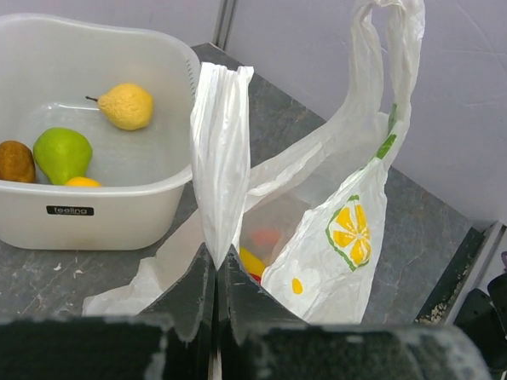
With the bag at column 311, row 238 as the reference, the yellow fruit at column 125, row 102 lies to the left in the picture.
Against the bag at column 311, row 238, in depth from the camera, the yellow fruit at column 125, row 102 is farther.
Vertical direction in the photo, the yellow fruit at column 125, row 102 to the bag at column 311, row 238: down.
